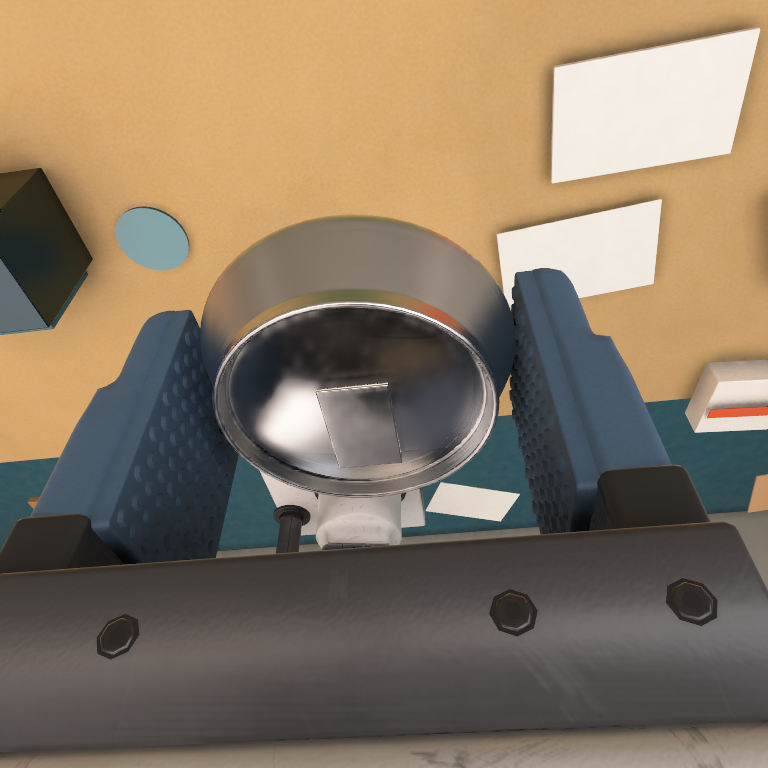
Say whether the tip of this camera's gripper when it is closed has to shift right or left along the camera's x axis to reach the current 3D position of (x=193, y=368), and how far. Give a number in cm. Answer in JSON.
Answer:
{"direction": "left", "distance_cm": 3.4}

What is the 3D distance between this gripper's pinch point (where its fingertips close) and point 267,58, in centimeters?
65.9

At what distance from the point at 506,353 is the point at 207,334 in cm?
5.8

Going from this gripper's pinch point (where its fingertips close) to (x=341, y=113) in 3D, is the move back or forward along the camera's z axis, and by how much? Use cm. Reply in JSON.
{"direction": "forward", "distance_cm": 57.5}

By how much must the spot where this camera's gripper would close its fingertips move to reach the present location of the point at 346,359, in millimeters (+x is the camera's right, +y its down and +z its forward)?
(-2, 2, -26)

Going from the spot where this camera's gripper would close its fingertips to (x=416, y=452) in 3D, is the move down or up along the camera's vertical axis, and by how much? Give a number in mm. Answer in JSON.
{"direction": "down", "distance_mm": 21}

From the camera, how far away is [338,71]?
0.67 m

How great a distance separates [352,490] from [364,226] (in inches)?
2.36

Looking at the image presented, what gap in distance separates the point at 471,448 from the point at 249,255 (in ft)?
0.19

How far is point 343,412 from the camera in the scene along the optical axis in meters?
0.11

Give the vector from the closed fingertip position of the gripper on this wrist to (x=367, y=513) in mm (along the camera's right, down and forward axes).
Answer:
(-30, 275, 1070)

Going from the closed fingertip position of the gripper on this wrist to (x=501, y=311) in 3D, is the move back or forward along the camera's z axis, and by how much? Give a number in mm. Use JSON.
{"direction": "back", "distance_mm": 21}

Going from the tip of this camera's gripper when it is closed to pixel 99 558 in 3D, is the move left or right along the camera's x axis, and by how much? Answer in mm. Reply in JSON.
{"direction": "left", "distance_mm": 38}

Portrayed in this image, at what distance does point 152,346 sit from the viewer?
0.11 meters

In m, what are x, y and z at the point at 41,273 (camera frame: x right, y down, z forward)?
(-0.432, -0.139, 0.730)

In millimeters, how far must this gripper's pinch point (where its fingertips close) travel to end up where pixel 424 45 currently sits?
647

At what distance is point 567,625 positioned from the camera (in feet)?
0.19

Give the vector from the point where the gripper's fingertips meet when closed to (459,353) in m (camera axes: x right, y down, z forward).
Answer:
(0.018, 0.000, -0.027)

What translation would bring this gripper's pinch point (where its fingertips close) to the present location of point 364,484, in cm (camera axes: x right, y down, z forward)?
(0.0, 2.9, 0.0)

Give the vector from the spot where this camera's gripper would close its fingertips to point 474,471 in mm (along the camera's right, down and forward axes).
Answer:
(386, 374, 2306)
